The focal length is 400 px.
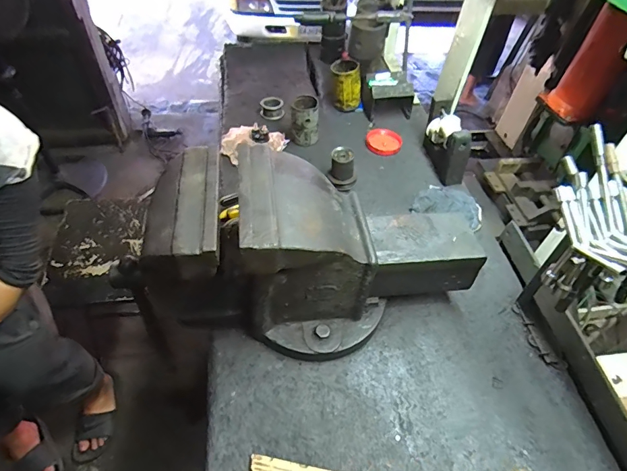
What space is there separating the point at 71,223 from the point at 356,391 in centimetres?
103.2

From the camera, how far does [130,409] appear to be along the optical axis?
4.408ft

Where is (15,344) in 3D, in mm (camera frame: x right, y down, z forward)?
(-566, 207, 769)

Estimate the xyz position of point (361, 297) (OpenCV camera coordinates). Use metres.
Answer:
(0.074, 0.097, 0.627)

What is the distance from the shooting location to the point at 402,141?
3.420 feet

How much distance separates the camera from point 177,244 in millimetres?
463

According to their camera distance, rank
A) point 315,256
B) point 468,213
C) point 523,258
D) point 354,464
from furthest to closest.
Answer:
point 468,213, point 523,258, point 354,464, point 315,256

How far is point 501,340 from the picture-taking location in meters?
0.71

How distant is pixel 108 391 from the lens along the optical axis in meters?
1.31

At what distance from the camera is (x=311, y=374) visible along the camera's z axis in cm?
64.7

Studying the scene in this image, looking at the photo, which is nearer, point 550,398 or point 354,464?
point 354,464

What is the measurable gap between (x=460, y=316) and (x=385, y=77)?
2.187ft

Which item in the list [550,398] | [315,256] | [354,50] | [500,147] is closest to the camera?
[315,256]

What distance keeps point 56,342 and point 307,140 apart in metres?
0.80

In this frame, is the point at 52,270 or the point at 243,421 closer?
the point at 243,421

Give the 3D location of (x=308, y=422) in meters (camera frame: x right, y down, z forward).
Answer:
(-0.008, 0.279, 0.603)

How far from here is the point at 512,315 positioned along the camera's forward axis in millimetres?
744

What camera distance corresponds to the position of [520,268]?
0.81 meters

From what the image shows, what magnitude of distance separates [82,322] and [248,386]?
105.1 cm

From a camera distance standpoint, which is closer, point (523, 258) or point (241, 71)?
point (523, 258)

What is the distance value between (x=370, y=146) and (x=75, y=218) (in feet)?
2.99

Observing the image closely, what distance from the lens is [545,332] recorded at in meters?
0.70

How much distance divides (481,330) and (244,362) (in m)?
0.42
